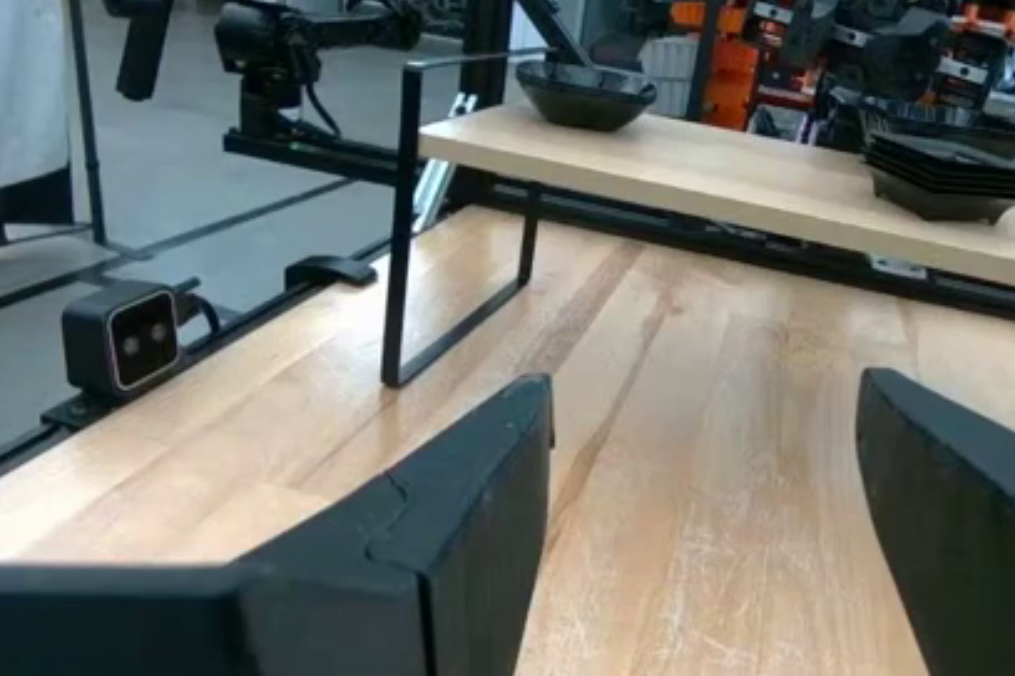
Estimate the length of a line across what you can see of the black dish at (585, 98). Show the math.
Real size ~ 7.4 cm
Edge pixels: (523, 89), (647, 106)
Size in the image = sqrt((647 - 523)**2 + (106 - 89)**2) = 125 px
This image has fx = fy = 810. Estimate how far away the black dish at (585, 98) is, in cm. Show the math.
Depth = focal length * real size / size in the image = 810 * 7.4 / 125 = 48.0 cm
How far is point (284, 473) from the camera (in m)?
0.36
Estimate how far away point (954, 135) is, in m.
0.45
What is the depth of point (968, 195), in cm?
38.2
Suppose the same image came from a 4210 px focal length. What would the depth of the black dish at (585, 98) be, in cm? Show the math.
Depth = focal length * real size / size in the image = 4210 * 7.4 / 125 = 249.2 cm
